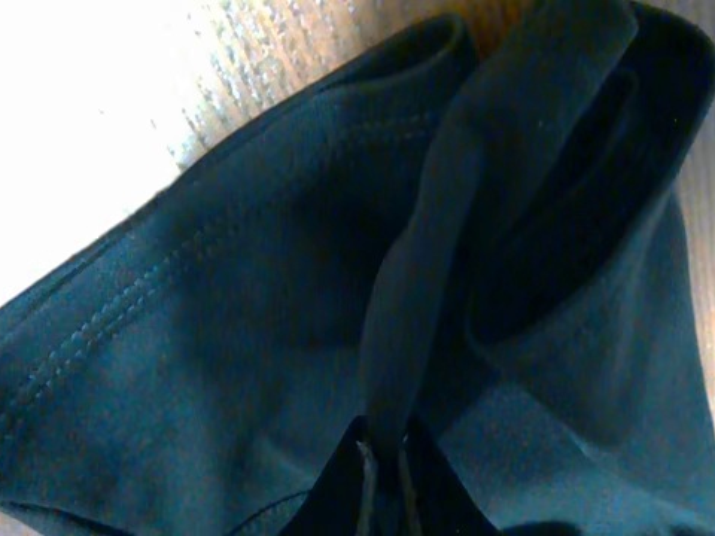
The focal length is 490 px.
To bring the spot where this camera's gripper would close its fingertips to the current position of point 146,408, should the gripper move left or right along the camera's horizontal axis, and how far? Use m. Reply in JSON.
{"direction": "left", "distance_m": 0.047}

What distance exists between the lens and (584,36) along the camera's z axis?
85 mm

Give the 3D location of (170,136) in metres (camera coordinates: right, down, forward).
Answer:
(-0.031, -0.022, 0.081)

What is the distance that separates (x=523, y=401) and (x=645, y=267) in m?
0.046

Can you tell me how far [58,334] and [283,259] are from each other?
4.1 cm

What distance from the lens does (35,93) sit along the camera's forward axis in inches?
2.94

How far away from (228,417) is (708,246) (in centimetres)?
12.8

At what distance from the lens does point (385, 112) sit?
0.085m

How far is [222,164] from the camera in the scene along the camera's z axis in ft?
0.269

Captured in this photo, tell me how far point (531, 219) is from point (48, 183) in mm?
91

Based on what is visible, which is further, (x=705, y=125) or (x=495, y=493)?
(x=495, y=493)

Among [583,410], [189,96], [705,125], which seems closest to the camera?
[189,96]

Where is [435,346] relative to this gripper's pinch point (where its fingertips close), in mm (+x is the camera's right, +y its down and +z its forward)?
(13, -16, 16)

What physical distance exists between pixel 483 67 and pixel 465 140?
0.013 meters

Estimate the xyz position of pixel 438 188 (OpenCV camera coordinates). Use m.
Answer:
(0.016, -0.015, 0.092)

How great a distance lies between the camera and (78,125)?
3.06 inches

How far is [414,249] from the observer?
9.7 centimetres

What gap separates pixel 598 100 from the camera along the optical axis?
9.4 centimetres

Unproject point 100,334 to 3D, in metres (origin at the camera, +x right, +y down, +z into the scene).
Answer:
(-0.046, 0.012, 0.089)

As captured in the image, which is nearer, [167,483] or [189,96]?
[189,96]

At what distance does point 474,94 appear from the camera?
8.6cm

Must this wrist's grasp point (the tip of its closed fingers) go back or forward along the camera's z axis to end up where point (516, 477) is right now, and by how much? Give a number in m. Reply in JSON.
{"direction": "forward", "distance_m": 0.045}

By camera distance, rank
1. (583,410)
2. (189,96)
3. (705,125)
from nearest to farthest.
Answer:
(189,96), (705,125), (583,410)

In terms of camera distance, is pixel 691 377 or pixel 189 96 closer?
pixel 189 96

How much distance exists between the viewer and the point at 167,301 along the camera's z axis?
90mm

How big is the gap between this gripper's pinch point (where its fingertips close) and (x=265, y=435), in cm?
3.0
